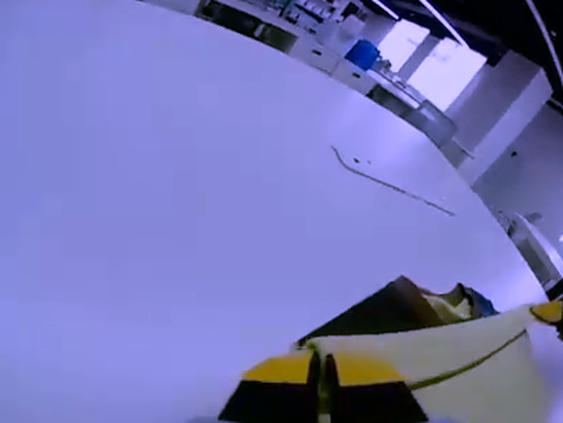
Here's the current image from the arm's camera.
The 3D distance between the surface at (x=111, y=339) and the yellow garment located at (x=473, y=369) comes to 25.1 centimeters.
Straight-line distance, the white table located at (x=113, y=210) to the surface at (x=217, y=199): 7.7 centimeters.
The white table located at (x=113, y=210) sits 15.4 centimeters from the camera.
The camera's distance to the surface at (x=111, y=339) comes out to 10.6 centimeters.
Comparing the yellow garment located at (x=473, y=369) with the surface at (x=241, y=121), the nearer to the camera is the yellow garment located at (x=473, y=369).
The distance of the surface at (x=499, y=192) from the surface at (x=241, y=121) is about 511.2 centimeters.
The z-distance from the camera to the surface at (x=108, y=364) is 9.8 centimeters.
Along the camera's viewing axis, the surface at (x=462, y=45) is 440.5 centimeters out.
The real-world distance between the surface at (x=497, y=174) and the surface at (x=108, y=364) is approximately 538.9 centimeters.
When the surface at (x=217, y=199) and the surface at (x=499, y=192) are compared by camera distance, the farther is the surface at (x=499, y=192).
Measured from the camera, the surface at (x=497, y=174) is 395.6 centimeters away.
